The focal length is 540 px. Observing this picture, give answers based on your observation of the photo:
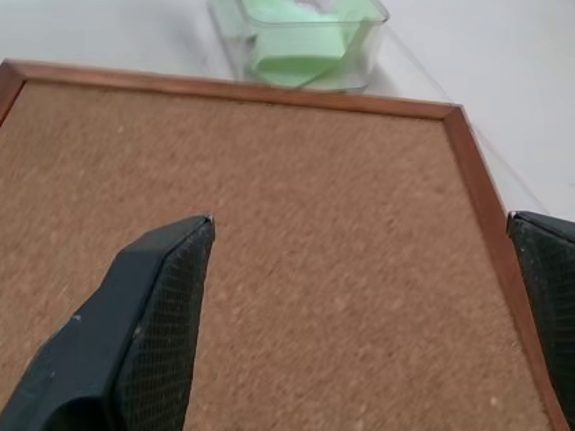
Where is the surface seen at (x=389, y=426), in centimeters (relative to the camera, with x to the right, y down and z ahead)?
(3.9, 8.1, 21.0)

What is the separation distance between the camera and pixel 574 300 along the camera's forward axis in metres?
0.079

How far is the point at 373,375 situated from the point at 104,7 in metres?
0.338

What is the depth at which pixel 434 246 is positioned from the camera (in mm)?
276

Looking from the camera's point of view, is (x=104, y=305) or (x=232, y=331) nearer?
(x=104, y=305)

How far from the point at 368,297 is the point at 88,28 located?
11.17 inches

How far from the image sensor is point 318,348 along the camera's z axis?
0.228 m

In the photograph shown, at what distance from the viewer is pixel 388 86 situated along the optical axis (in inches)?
15.16

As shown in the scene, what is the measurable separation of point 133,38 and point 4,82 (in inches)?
3.79

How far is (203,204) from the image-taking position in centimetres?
27.4

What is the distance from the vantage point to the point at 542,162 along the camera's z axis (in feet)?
1.148

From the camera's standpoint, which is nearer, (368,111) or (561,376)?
(561,376)

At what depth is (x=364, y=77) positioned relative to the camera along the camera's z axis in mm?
388

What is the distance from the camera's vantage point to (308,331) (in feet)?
0.763

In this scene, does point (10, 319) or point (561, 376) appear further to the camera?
point (10, 319)

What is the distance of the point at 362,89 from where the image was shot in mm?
378

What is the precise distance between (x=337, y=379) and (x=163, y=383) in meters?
0.157

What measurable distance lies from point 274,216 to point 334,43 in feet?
0.522

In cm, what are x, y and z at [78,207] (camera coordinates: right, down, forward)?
(-10.1, -0.4, 26.4)

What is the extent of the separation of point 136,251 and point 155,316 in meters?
0.013

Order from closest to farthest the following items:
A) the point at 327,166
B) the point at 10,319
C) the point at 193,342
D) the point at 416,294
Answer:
the point at 193,342, the point at 10,319, the point at 416,294, the point at 327,166

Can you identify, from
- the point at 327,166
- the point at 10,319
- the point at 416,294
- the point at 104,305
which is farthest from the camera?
the point at 327,166

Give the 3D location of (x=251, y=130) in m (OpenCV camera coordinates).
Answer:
(-0.021, -0.050, 0.319)
